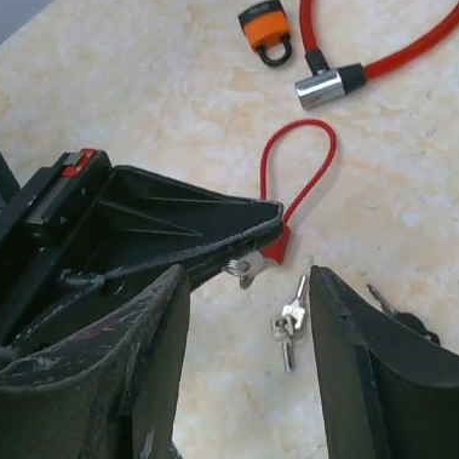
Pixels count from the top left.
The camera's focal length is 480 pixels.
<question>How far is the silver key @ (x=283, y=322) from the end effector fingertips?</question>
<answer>21.5 cm</answer>
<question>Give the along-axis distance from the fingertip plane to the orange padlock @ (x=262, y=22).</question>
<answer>35.8 cm</answer>
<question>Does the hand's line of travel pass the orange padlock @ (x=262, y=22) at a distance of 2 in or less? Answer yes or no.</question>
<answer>no</answer>
